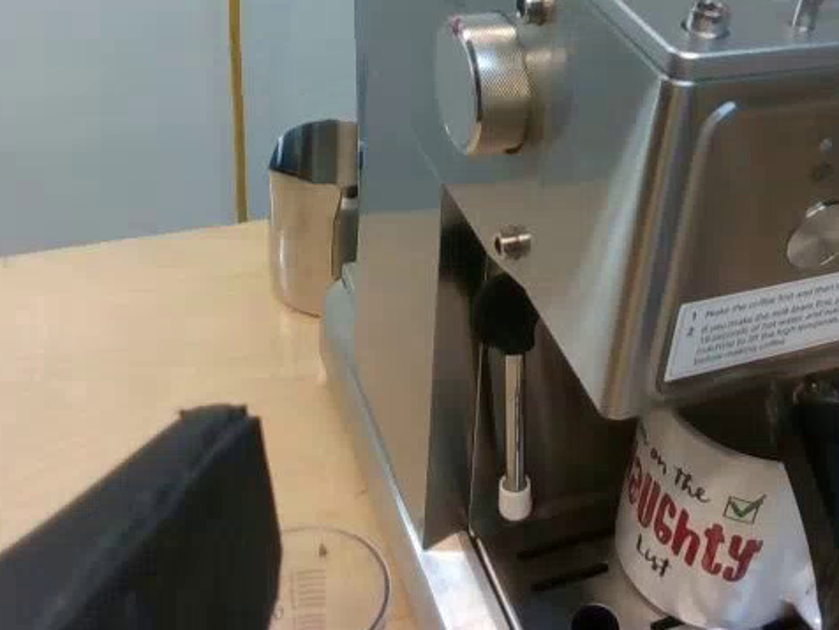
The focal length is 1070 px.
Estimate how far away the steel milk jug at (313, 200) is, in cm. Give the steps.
Actual span ≈ 11.0 cm
Endpoints: (313, 122), (313, 316)
Apparent span = 316 - 122 = 194 px
Depth = focal length × actual span / apparent span = 1070 × 11.0 / 194 = 60.7 cm
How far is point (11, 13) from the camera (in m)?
0.938
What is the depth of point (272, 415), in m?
0.550
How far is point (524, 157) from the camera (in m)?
0.285
